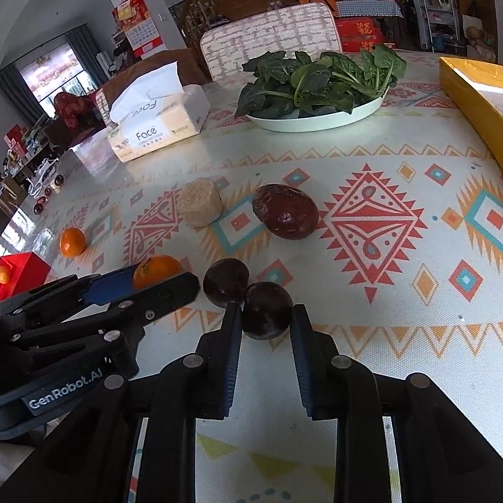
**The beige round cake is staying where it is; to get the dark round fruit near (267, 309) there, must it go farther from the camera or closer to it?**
farther

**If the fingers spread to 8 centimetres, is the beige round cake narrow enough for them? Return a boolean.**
True

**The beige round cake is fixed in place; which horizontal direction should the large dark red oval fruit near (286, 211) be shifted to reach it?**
left

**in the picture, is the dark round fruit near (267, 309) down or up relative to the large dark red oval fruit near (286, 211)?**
down

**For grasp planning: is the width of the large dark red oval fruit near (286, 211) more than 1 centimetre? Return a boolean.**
True

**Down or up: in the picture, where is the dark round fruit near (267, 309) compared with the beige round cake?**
down

